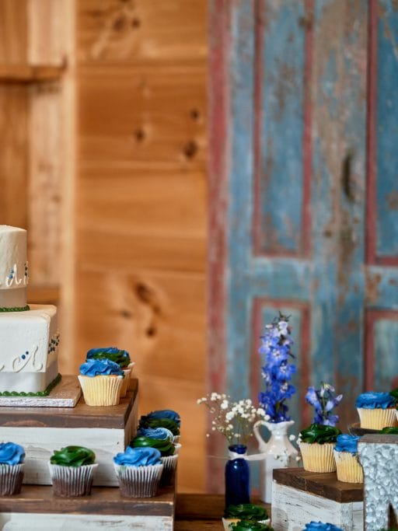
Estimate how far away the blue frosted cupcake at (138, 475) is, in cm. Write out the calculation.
Endpoints: (138, 447), (138, 498)
Actual size: about 7.4 cm
Size in the image = 498 - 447 = 51 px
Focal length: about 2090 px
Distance from the camera = focal length * actual size / size in the image = 2090 * 7.4 / 51 = 303.3 cm
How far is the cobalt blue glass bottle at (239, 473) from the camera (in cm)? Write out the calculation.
Endpoints: (237, 444), (237, 505)
Actual size: about 9.9 cm
Size in the image = 505 - 444 = 61 px
Distance from the camera = focal length * actual size / size in the image = 2090 * 9.9 / 61 = 339.2 cm
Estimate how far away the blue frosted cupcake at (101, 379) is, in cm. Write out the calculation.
Endpoints: (100, 358), (100, 406)
Actual size: about 7.2 cm
Size in the image = 406 - 358 = 48 px
Distance from the camera = focal length * actual size / size in the image = 2090 * 7.2 / 48 = 313.5 cm
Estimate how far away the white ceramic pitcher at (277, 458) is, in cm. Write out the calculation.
Endpoints: (259, 420), (270, 502)
Actual size: about 13.6 cm
Size in the image = sqrt((270 - 259)^2 + (502 - 420)^2) = 83 px
Distance from the camera = focal length * actual size / size in the image = 2090 * 13.6 / 83 = 342.5 cm
